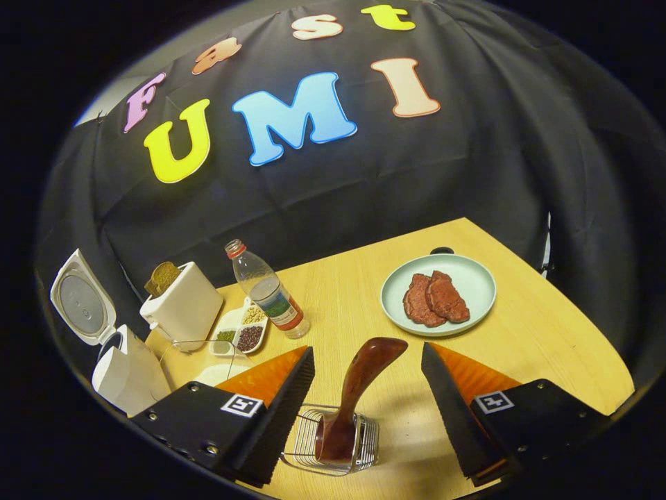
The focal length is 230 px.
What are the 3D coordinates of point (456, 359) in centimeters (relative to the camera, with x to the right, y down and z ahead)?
(7.1, 7.5, 10.3)

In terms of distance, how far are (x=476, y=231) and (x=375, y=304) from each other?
33.0 centimetres

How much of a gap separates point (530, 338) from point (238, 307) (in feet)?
2.070

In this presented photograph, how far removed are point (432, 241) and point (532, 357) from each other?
38.8 centimetres

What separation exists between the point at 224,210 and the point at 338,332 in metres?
0.577

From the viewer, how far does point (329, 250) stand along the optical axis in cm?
73.1

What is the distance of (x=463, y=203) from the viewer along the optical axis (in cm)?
64.1

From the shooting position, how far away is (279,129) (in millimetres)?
577

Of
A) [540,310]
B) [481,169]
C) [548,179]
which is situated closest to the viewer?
[540,310]

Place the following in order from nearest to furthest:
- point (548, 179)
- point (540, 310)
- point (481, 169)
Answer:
point (540, 310)
point (548, 179)
point (481, 169)

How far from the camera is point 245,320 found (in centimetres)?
47.1

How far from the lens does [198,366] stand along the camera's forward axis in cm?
35.5

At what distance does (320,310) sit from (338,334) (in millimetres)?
87

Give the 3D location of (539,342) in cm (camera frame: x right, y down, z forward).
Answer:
(27.2, 14.4, 17.7)

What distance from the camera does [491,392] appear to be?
0.201ft

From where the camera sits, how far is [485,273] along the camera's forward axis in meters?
0.316

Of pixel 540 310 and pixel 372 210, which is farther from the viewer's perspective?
pixel 372 210

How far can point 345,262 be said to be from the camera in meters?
0.565

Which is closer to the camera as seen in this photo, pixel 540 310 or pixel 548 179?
pixel 540 310

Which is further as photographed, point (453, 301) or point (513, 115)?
point (513, 115)

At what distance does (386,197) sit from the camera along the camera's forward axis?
0.653 metres

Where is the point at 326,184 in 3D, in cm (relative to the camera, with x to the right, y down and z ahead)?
(-2.4, -22.2, 64.4)

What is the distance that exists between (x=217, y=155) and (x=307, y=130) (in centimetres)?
30.7
